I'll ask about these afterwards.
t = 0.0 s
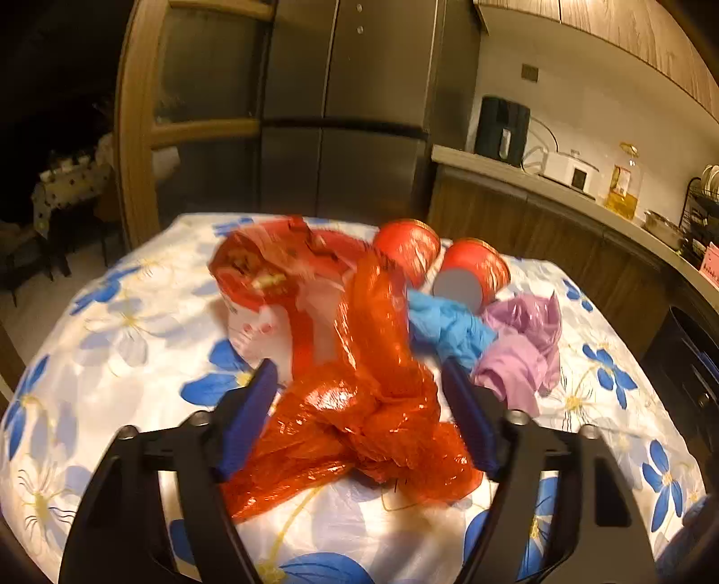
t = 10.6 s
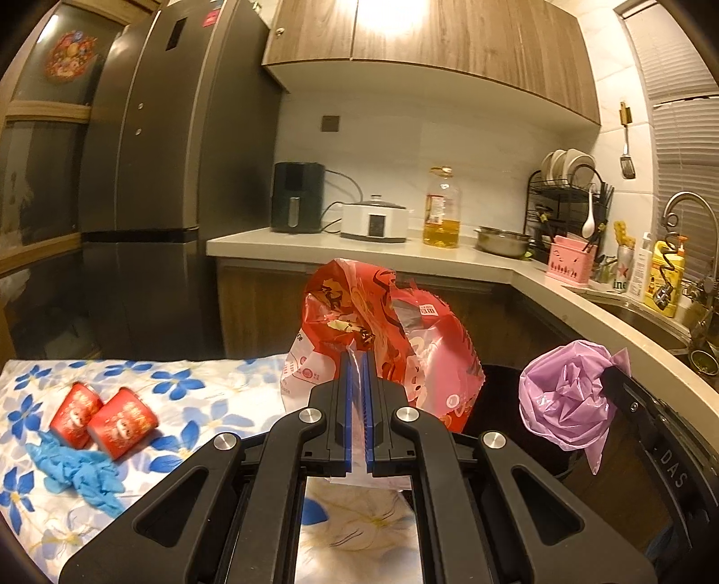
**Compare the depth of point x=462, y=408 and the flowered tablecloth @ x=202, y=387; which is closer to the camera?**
point x=462, y=408

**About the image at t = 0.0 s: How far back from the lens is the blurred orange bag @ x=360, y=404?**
0.103 meters

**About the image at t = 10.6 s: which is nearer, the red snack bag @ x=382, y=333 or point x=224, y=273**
the red snack bag @ x=382, y=333

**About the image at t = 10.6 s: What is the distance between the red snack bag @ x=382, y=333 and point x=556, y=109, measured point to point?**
1.343 meters

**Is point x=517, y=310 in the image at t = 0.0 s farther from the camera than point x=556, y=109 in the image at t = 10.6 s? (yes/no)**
no

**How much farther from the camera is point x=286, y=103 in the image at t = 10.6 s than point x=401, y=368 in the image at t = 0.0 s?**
1.029 meters

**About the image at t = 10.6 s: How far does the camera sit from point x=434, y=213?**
1.053 meters

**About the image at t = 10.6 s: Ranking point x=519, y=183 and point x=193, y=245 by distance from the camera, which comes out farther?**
point x=519, y=183

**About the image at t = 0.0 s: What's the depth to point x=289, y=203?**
1.058 meters

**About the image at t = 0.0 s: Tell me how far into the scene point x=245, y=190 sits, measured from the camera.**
1.176 meters

